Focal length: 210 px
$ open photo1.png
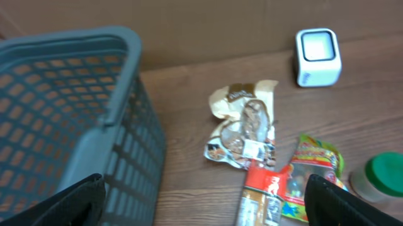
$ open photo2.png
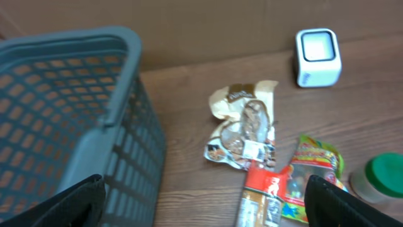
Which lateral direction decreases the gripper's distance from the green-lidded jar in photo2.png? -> right
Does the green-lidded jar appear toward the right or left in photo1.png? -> right
